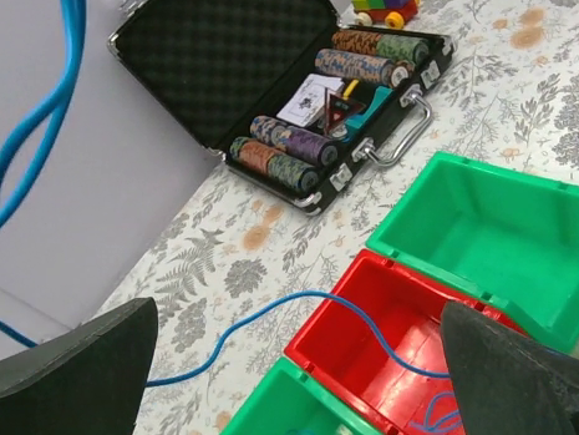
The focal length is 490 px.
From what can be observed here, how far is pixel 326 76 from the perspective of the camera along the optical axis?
738 millimetres

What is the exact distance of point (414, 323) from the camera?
1.498 feet

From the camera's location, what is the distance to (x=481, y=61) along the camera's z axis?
634 mm

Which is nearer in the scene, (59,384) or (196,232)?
(59,384)

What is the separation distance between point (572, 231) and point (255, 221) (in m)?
0.386

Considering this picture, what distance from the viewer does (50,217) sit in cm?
66.4

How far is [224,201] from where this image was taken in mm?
726

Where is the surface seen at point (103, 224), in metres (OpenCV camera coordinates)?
(-0.268, 0.011, 0.713)

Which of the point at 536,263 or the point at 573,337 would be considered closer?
the point at 573,337

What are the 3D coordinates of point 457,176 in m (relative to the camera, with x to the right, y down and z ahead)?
(0.159, -0.039, 0.461)

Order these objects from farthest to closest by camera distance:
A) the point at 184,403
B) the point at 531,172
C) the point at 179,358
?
the point at 179,358
the point at 184,403
the point at 531,172

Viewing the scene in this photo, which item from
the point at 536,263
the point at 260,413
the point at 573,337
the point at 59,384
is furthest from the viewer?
the point at 536,263

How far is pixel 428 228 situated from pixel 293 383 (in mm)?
199

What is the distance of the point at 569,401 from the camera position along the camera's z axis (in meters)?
0.076

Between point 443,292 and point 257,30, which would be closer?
point 443,292

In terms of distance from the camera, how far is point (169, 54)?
684mm

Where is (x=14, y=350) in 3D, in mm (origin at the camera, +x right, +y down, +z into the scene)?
(-380, 184, 669)

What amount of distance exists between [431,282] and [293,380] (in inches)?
5.79

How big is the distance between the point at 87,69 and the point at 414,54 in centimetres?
42.6

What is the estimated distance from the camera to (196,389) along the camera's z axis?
543 mm

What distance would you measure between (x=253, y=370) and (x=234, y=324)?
0.068 metres

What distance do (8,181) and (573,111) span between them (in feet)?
2.194

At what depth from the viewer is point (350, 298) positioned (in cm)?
43.7
